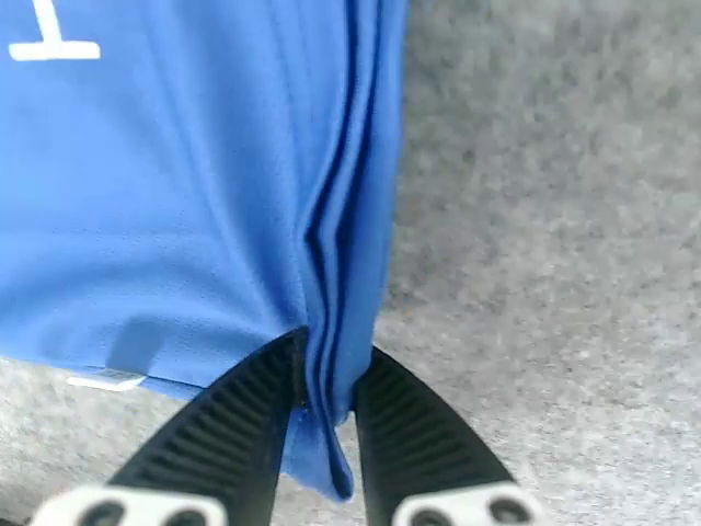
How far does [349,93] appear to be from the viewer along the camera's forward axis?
109 millimetres

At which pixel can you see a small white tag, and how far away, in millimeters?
(104, 379), 185 millimeters

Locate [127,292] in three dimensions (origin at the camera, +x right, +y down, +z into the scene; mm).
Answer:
(-74, 9, 156)

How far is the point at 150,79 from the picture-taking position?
118mm

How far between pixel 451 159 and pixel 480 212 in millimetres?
17

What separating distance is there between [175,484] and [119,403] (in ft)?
0.471

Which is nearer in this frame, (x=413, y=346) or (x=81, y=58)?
(x=81, y=58)

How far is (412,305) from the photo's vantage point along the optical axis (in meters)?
0.154

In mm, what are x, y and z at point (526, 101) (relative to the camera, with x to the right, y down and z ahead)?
(38, -38, 116)

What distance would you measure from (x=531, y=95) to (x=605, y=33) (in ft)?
0.061

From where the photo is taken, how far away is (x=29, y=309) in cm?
16.6

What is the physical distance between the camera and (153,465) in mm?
82

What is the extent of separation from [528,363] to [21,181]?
0.531 ft

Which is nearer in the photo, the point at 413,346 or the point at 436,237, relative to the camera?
the point at 436,237

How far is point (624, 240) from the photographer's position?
0.434ft

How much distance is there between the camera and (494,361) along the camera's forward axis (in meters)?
0.163

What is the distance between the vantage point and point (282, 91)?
0.115m

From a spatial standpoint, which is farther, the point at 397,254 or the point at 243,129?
the point at 397,254
